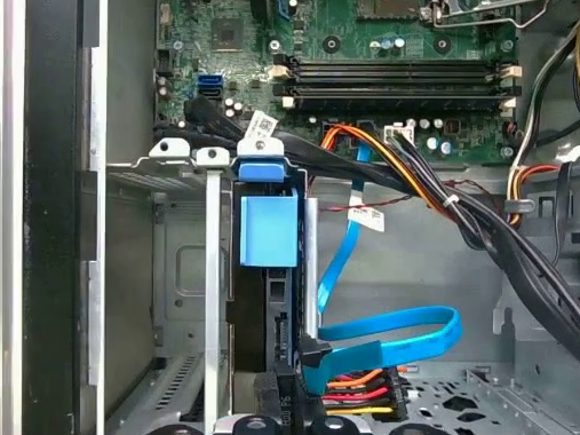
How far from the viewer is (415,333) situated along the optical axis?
331 mm

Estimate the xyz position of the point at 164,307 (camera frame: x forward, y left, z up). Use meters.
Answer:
(0.320, 0.090, -0.064)

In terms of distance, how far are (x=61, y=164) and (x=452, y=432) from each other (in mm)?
229

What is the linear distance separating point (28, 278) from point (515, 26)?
0.32 metres

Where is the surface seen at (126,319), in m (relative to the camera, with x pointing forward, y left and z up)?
(0.245, 0.091, -0.057)

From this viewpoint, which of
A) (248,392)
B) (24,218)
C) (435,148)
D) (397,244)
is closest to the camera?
(24,218)

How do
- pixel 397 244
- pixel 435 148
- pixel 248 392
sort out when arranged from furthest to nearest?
pixel 397 244, pixel 435 148, pixel 248 392

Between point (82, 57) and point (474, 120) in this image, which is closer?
point (82, 57)

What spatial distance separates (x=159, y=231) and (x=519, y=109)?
0.868ft

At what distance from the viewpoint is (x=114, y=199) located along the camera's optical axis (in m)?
0.24

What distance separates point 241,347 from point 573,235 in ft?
0.67

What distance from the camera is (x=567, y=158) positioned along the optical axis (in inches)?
10.06

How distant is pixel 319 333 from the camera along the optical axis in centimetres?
21.2

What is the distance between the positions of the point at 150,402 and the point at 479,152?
0.26 meters

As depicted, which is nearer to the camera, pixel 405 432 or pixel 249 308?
pixel 405 432

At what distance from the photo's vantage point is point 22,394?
14.9cm

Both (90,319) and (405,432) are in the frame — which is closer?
(405,432)

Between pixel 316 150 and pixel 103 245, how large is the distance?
125 millimetres

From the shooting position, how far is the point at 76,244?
15.2 cm

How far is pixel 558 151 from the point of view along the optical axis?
324 mm

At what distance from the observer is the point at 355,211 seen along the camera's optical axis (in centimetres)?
26.3

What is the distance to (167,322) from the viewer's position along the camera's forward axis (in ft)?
1.05

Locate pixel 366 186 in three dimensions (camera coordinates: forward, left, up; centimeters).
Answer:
(27.2, -4.5, 1.9)
